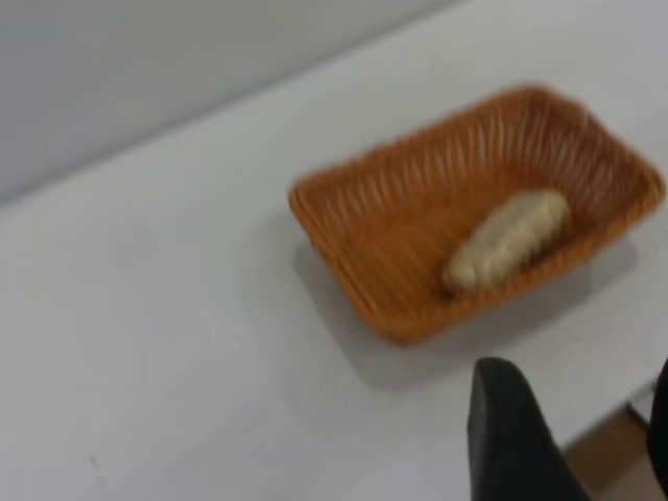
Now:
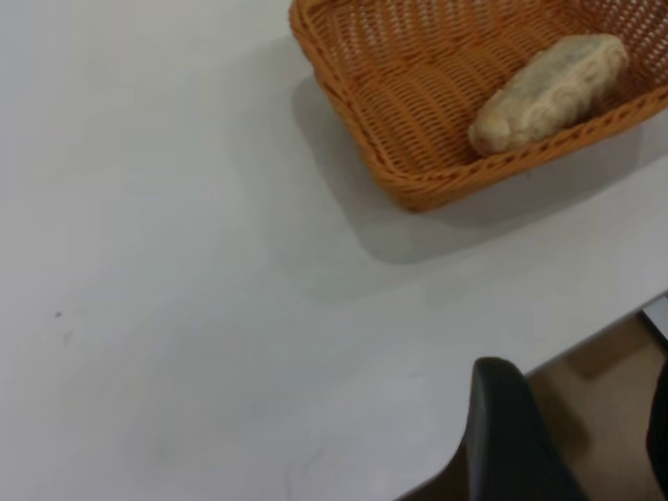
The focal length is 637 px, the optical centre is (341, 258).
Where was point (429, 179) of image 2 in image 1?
[412, 318]
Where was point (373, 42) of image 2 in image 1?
[358, 211]
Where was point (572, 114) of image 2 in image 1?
[526, 259]
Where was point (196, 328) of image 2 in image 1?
[218, 466]
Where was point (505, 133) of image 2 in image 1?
[472, 277]
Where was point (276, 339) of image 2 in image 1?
[289, 472]
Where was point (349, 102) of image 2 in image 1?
[339, 262]
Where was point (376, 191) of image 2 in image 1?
[370, 332]
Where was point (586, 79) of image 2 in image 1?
[534, 229]
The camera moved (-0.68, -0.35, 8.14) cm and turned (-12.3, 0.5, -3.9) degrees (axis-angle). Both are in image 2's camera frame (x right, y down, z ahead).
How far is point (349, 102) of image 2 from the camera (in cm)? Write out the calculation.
In image 1: (339, 262)
Lens distortion: small
Corrected for the turn = (339, 262) rotated by (12.3, -0.5, 3.9) degrees = (338, 123)
Shift in y = 123 − 102 = 21 px
Pixels from centre = 123 − 258 = -135 px
Depth = (focal length × move down − pixels from centre × move ahead) / shift = (637 × (-0.35) − (-135) × 8.14) / 21 = (-222.95 − (-1098.9)) / 21 = 875.95 / 21 = 41.7 cm
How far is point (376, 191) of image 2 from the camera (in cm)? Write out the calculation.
In image 1: (370, 332)
Lens distortion: small
Corrected for the turn = (370, 332) rotated by (12.3, -0.5, 3.9) degrees = (364, 196)
Shift in x = 364 − 376 = -12 px
Pixels from centre = 364 − 341 = 23 px
Depth = (focal length × move right − pixels from centre × move ahead) / shift = (637 × (-0.68) − 23 × 8.14) / (-12) = (-433.16 − 187.22) / (-12) = -620.38 / (-12) = 51.7 cm
